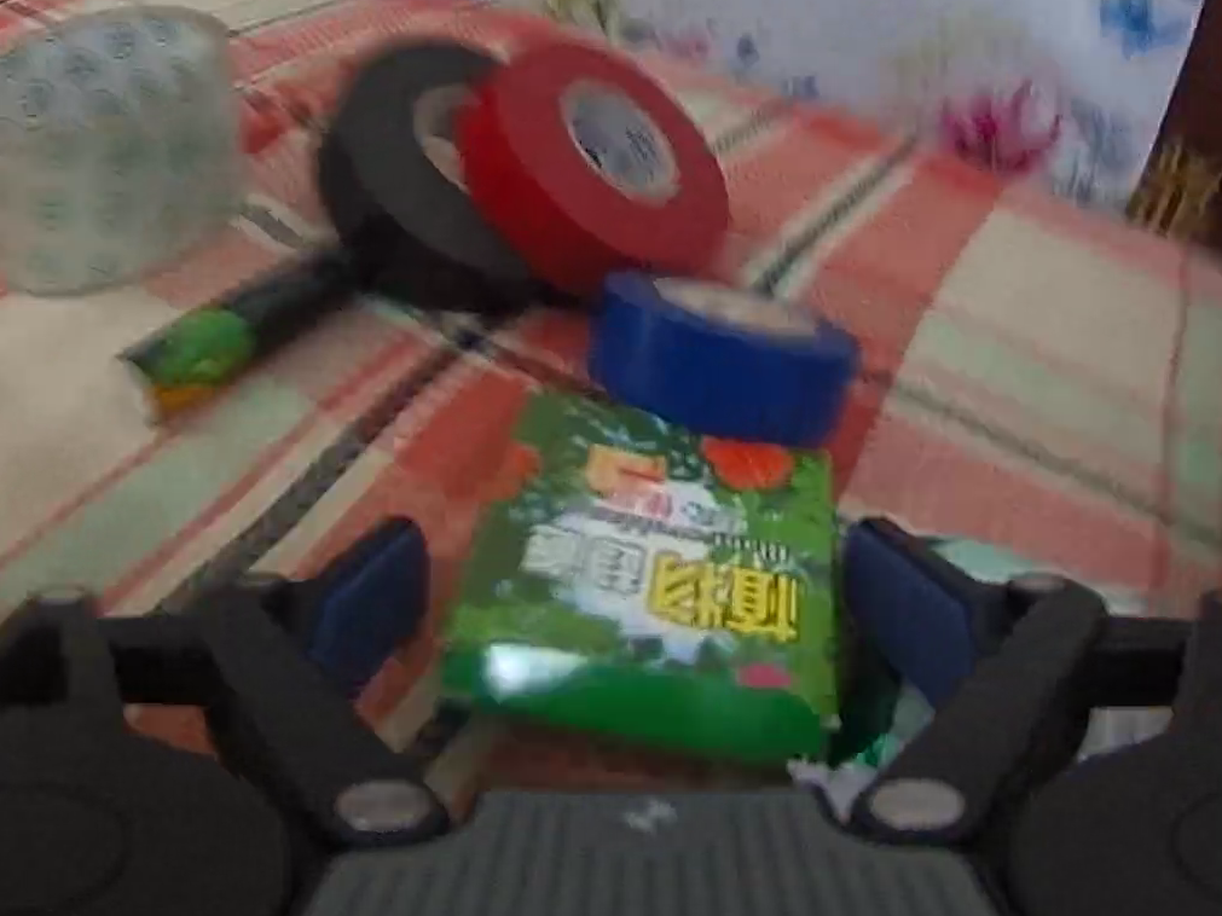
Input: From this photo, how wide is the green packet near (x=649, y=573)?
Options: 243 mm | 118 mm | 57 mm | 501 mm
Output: 57 mm
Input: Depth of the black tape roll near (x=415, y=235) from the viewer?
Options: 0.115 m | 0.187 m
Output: 0.187 m
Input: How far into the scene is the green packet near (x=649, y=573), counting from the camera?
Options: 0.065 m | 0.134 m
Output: 0.134 m
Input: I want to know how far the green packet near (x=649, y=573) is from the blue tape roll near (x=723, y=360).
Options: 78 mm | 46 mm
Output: 46 mm
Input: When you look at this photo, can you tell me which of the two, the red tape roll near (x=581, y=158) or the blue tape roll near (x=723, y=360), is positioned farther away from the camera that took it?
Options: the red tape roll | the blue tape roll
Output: the red tape roll
